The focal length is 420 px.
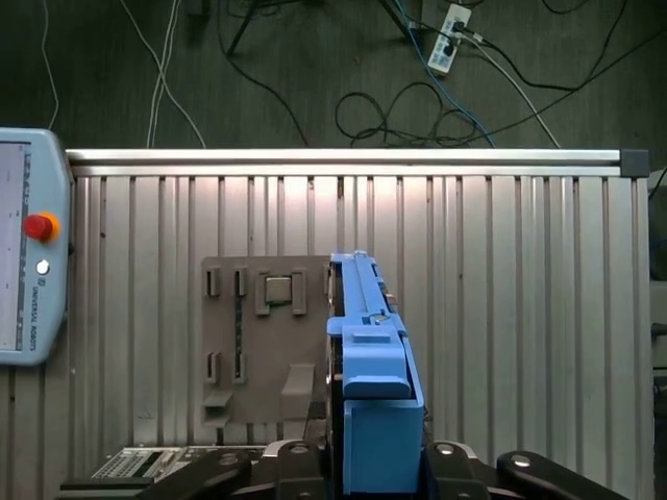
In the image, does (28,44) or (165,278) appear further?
(28,44)

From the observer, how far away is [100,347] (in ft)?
1.788

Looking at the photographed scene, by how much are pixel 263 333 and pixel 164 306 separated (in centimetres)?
13.8

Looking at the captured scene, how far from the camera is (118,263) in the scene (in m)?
0.547

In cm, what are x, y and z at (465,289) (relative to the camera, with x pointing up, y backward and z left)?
(-4.5, -54.9, -17.8)

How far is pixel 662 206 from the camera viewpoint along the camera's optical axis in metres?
1.377

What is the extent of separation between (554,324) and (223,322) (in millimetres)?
439

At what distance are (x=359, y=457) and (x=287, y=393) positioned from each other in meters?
0.312

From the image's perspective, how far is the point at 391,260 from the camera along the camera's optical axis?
550 mm

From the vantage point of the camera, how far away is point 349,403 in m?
0.106

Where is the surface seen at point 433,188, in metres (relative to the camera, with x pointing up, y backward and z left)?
(0.089, -0.552, -0.136)

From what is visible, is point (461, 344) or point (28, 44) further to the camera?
point (28, 44)

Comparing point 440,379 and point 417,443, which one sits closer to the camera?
point 417,443

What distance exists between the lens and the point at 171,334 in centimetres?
54.6

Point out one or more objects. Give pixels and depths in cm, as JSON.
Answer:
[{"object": "blue carrier bracket", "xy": [375, 418], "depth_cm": 10.5}]

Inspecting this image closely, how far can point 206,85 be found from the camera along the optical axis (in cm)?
139.0

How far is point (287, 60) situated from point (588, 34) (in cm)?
101.2

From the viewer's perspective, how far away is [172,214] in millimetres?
549
